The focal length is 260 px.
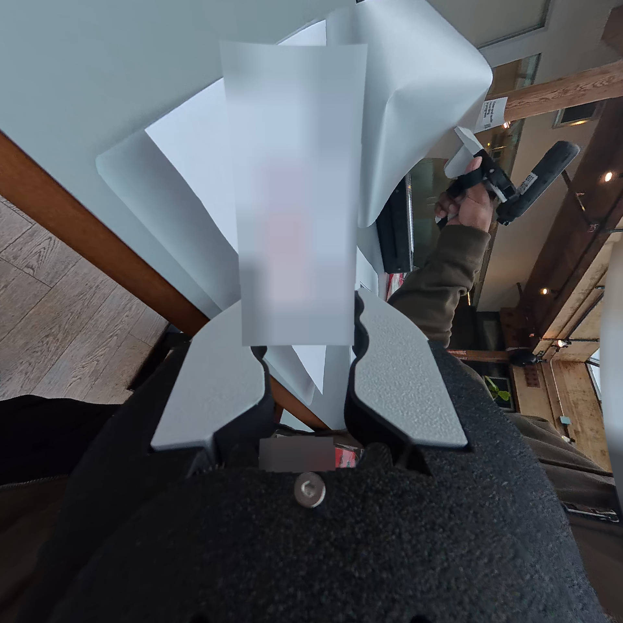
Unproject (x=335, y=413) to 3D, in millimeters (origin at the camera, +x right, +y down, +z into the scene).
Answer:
(29, 122, 311)

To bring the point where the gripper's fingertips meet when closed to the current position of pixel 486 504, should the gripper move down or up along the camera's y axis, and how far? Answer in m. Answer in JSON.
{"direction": "down", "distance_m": 0.047}

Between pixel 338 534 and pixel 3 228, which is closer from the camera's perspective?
pixel 338 534

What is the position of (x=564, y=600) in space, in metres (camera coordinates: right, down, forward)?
(0.039, 0.044, 0.040)

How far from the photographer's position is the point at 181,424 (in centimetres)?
6.5

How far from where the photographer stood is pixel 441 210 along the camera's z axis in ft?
1.618

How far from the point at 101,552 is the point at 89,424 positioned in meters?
0.574

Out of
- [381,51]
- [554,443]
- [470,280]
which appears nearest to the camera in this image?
[381,51]

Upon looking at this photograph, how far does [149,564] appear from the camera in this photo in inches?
1.61

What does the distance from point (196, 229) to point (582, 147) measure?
5317mm

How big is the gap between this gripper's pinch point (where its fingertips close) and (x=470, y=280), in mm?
428

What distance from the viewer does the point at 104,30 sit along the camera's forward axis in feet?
0.290

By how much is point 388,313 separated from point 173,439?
84 millimetres

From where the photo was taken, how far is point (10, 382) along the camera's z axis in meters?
0.875

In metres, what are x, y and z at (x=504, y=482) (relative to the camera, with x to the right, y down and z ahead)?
(0.040, 0.035, 0.054)

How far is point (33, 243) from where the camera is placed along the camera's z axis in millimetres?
929

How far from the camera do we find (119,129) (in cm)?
9.3

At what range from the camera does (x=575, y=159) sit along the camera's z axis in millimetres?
3532

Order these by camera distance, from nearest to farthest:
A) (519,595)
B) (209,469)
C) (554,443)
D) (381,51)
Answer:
(519,595) < (209,469) < (381,51) < (554,443)

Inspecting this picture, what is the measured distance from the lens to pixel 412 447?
0.062 metres

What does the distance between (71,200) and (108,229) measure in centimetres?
1.2

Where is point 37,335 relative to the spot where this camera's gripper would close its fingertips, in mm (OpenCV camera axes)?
(-981, 94, 792)

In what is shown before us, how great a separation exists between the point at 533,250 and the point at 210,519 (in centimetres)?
635.9

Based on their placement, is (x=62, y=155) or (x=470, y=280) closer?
(x=62, y=155)

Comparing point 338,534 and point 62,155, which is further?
point 62,155

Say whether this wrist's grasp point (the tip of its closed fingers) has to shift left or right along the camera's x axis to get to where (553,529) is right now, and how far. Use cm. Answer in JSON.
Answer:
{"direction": "right", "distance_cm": 4.5}

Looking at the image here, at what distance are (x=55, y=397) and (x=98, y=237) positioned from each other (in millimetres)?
1298
